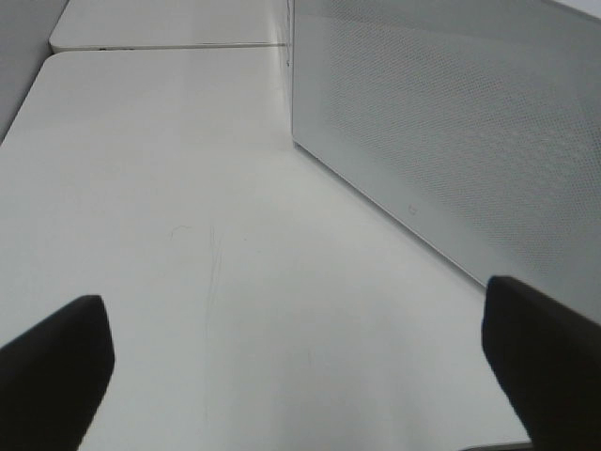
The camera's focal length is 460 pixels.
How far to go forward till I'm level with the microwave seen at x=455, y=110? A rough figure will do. 25 cm
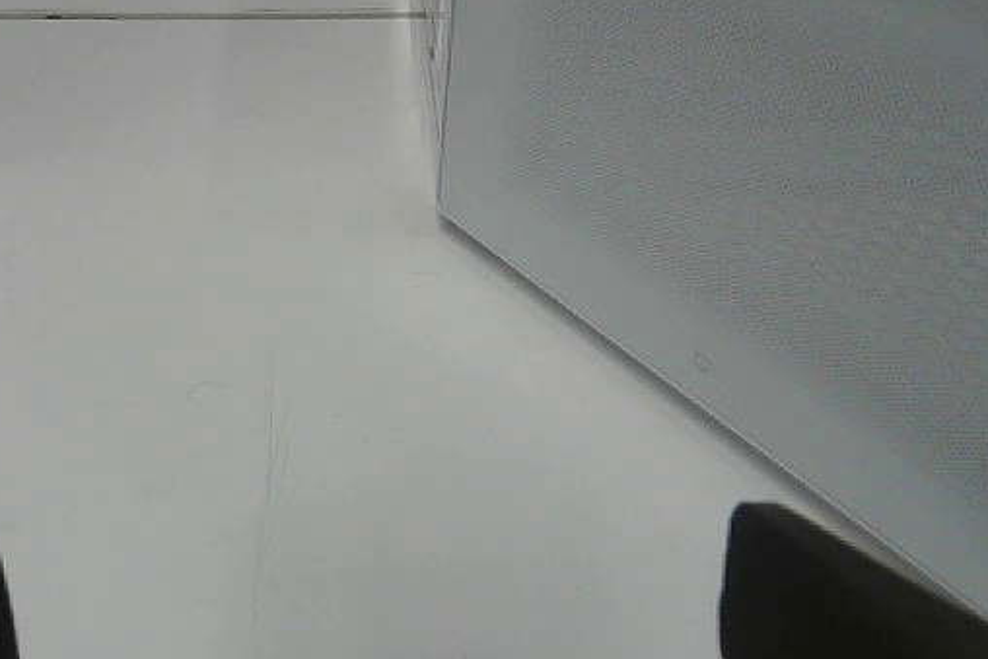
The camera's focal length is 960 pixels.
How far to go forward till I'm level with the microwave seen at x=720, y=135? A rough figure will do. 28 cm
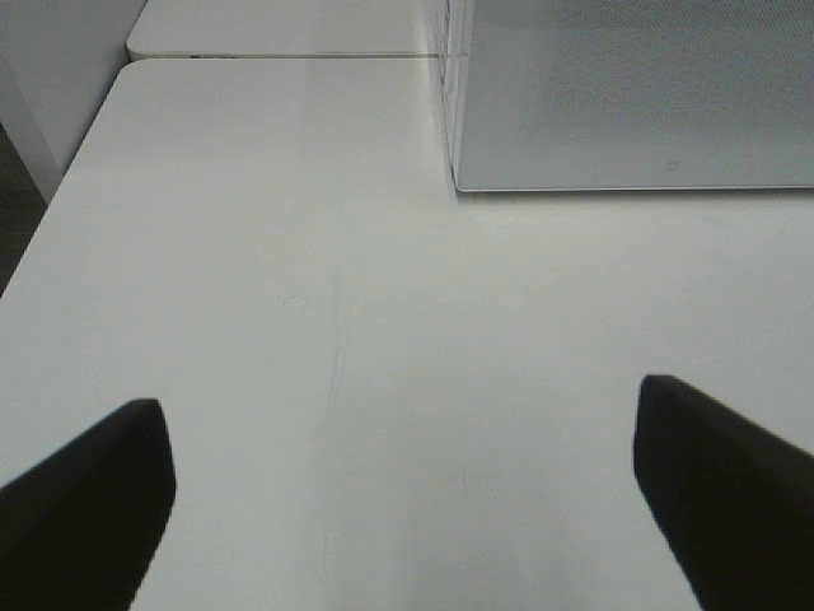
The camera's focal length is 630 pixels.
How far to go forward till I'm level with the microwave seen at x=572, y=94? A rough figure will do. 38 cm
